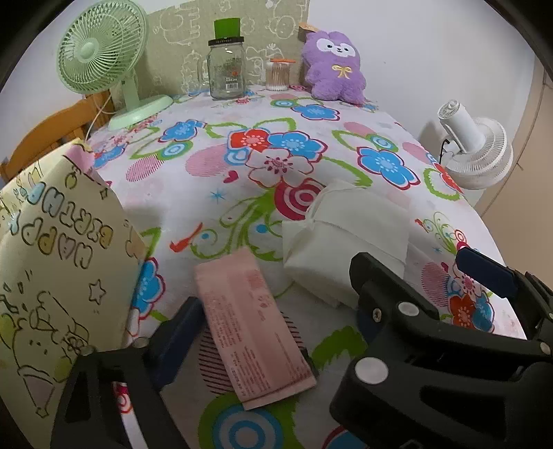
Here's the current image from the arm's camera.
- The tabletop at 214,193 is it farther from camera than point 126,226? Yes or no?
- yes
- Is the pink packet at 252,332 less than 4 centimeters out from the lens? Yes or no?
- no
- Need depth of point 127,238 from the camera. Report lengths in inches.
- roughly 4.3 inches
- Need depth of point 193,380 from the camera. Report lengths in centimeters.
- roughly 9.1 centimeters
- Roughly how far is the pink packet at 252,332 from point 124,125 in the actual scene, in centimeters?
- roughly 47.8 centimeters
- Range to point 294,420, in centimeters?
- roughly 8.0 centimeters
